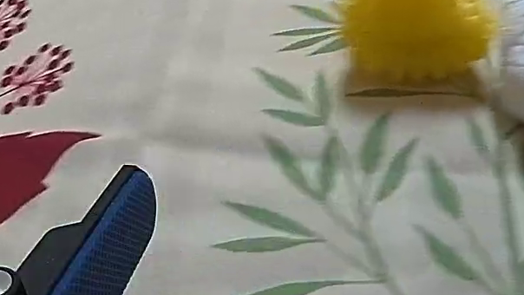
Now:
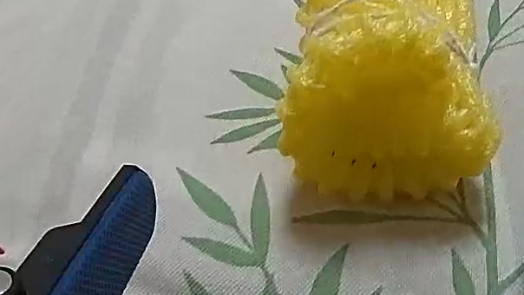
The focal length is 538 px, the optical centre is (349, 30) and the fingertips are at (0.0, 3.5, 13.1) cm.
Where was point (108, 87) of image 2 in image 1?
[184, 23]
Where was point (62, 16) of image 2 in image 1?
out of view
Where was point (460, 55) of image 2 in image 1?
out of view
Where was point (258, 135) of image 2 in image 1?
[316, 44]
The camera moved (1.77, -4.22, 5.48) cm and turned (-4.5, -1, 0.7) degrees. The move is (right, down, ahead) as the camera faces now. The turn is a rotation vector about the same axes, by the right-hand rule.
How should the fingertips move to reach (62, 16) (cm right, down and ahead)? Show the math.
Same point in image 1: out of view, so can't triangulate
Depth by eye ≈ 20.8 cm
Right of the camera ≈ -12.3 cm
Down from the camera ≈ -0.6 cm
From the fingertips = (right, down, depth) - fingertips = (-12.3, -0.6, 20.8) - (0.0, 3.5, 13.1) = (-12.3, -4.1, 7.7) cm
Between the fingers? no
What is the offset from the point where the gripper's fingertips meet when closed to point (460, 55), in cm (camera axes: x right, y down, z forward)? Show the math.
Same point in image 1: out of view, so can't triangulate
Depth by eye ≈ 13.1 cm
Right of the camera = (x - centre x) * depth / focal length = (460 - 349) * 13.1 / 538 = 2.7 cm
Down from the camera = (y - centre y) * depth / focal length = (55 - 30) * 13.1 / 538 = 0.6 cm
From the fingertips = (right, down, depth) - fingertips = (2.7, 0.6, 13.1) - (0.0, 3.5, 13.1) = (2.7, -2.9, 0.0) cm
Between the fingers? no
